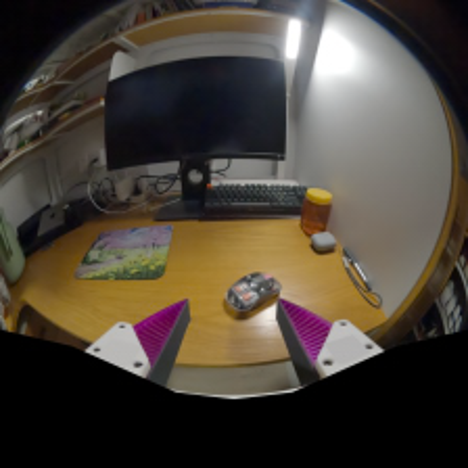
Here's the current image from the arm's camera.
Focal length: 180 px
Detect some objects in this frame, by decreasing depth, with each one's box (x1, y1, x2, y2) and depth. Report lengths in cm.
black keyboard: [203, 184, 307, 219], 53.8 cm
orange jar yellow lid: [305, 188, 332, 205], 44.2 cm
gray earbud case: [311, 232, 336, 253], 41.4 cm
black computer monitor: [104, 56, 286, 219], 41.0 cm
floral mouse pad: [75, 226, 173, 280], 40.7 cm
transparent computer mouse: [226, 272, 282, 311], 30.0 cm

